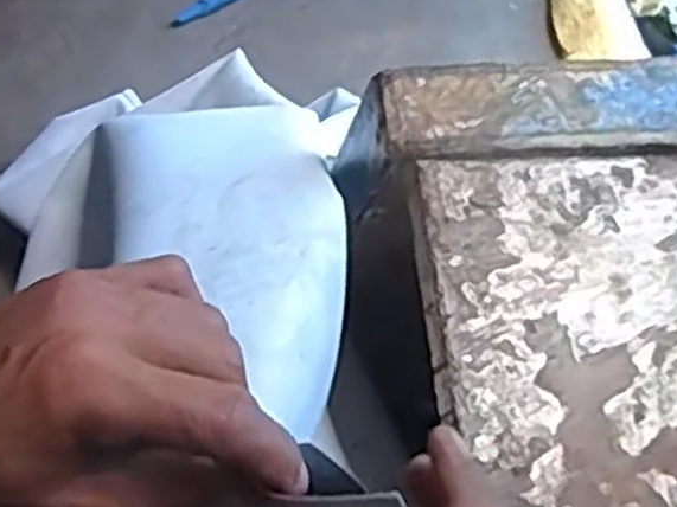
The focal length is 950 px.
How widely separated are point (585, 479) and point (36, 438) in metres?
0.277

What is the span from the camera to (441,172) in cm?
48.9

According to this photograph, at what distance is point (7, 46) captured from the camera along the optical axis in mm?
1266

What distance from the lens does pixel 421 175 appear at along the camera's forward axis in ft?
1.598

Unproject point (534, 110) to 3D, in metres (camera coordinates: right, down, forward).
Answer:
(0.098, -0.073, 0.504)

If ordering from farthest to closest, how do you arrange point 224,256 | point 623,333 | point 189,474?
point 623,333, point 224,256, point 189,474

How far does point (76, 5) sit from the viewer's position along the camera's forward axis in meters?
1.284

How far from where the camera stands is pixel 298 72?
1340 millimetres

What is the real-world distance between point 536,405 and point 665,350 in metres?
0.071

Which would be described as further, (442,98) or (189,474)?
(442,98)

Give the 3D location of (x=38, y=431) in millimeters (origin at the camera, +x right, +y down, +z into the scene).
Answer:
(-85, 51, 261)

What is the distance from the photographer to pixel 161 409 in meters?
0.265

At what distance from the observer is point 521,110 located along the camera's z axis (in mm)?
503

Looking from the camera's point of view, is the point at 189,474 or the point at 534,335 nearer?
the point at 189,474

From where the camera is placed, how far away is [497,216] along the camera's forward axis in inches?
19.24

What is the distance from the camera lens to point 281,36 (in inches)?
52.66

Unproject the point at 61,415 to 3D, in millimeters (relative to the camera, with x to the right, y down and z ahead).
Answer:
(-78, 46, 260)

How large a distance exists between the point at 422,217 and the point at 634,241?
10.6 centimetres

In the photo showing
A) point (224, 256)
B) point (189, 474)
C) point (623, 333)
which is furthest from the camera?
point (623, 333)

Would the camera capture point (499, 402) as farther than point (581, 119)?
No

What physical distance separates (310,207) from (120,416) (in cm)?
22.6

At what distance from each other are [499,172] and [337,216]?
3.36 inches
